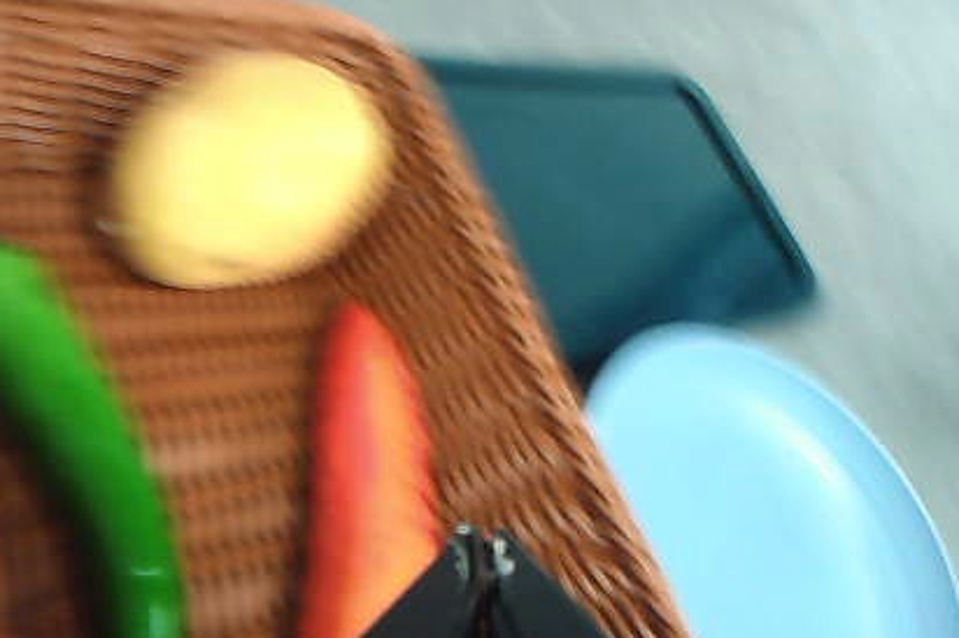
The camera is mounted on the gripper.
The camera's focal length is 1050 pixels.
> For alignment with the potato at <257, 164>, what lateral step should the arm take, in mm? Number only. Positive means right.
-64
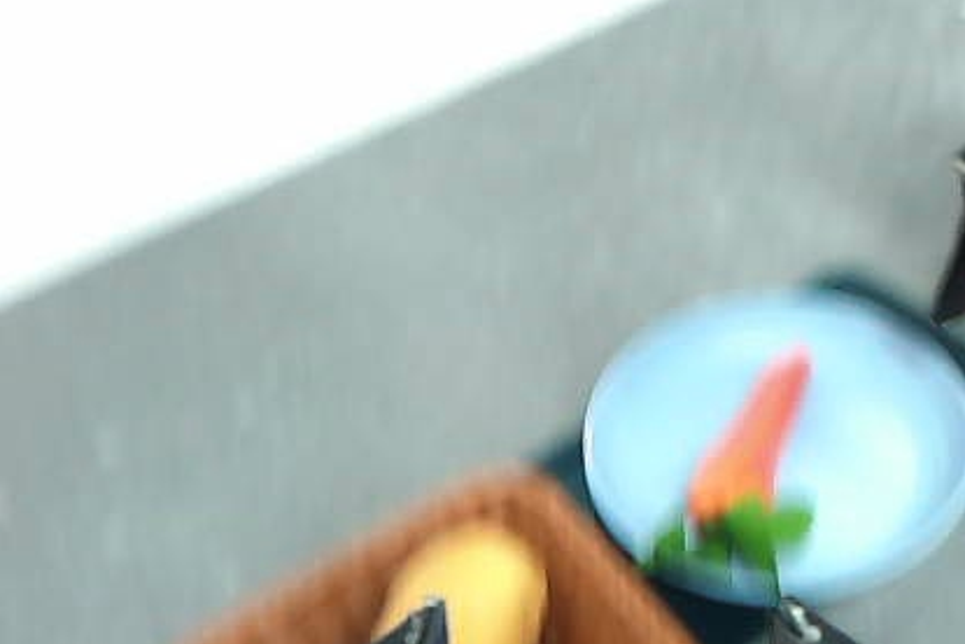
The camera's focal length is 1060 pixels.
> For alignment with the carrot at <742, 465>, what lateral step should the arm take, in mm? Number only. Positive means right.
67
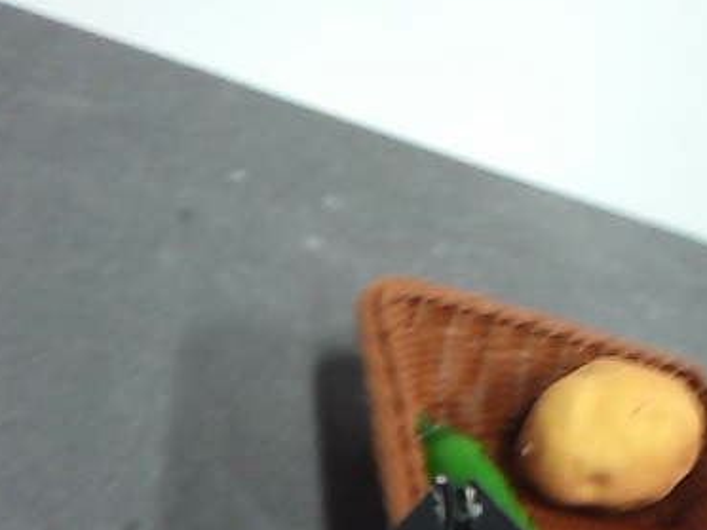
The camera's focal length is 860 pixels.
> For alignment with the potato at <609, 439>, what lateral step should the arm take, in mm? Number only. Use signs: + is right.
62
